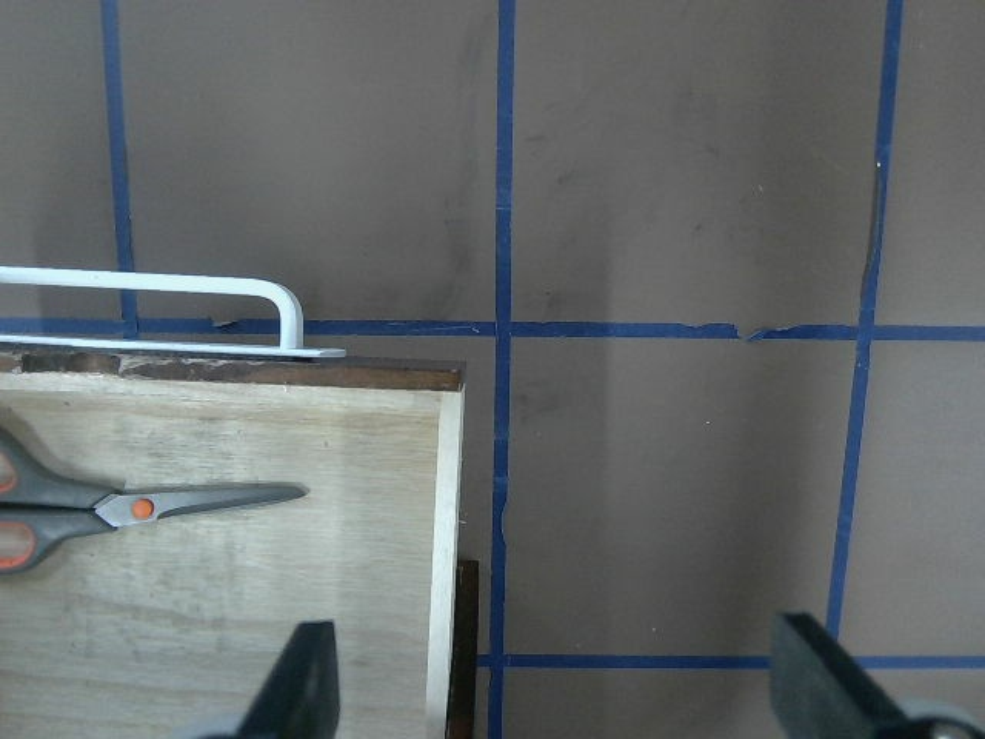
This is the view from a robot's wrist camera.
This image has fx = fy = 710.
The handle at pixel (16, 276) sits 11.8 in from the gripper's fingertips.
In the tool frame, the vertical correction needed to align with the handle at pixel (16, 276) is 3.4 in up.
